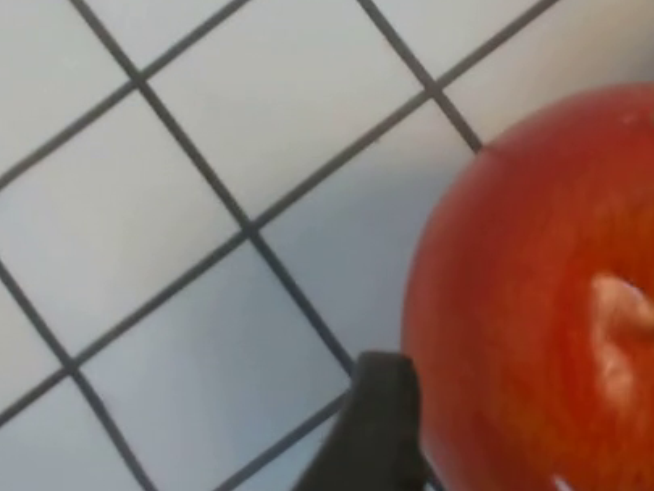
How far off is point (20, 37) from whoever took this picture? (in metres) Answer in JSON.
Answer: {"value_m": 0.214}
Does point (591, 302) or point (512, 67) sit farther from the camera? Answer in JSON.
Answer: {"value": "point (512, 67)"}
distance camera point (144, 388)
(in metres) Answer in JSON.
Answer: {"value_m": 0.211}
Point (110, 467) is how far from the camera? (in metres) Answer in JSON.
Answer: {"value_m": 0.212}
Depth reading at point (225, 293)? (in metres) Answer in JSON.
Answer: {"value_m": 0.209}
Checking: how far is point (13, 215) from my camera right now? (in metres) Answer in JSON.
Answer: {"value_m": 0.215}
